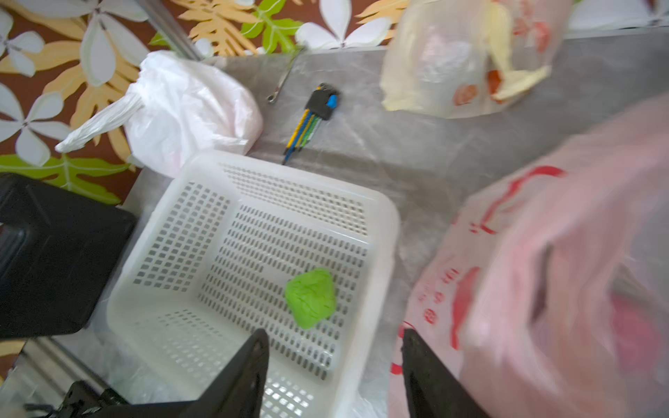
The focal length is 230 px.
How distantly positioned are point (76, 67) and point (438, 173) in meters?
0.756

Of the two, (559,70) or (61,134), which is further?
(61,134)

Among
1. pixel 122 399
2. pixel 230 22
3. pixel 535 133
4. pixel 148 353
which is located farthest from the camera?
pixel 230 22

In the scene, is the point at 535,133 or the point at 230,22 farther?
the point at 230,22

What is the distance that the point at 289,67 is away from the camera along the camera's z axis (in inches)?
21.42

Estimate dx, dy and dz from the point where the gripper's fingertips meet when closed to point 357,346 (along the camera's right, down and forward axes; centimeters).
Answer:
(2.2, 6.9, 12.3)

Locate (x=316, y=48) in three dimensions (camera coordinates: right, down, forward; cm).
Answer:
(-3.9, -35.7, 56.1)

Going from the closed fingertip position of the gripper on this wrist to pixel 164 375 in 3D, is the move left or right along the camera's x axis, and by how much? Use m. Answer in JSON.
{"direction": "left", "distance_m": 0.190}

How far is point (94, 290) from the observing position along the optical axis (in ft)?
1.510

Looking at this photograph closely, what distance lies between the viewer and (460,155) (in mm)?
358

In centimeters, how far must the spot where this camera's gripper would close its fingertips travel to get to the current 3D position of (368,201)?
18.7

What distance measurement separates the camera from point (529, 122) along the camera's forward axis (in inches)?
13.51

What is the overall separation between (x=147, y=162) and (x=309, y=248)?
35.3cm

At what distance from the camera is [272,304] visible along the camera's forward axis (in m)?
0.361

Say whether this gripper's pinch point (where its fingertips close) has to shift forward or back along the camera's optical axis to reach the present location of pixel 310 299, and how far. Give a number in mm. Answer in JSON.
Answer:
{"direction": "forward", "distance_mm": 185}

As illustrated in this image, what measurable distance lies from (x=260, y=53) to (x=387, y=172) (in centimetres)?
50.4

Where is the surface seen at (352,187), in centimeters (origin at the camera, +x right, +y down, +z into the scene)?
(2.3, -2.2, 27.4)

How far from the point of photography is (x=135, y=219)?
518 millimetres

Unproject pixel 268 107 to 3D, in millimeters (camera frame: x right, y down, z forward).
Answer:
(-144, -211, 525)

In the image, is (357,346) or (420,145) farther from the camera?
(420,145)

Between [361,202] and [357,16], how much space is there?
1.337ft

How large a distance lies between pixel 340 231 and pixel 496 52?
288 millimetres

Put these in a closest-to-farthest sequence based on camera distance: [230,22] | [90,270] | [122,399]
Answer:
[122,399] < [90,270] < [230,22]

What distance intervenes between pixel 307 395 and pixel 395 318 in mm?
144

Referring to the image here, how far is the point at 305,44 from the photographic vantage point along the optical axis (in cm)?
56.8

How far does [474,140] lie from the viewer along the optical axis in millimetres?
358

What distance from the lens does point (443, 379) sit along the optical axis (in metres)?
0.068
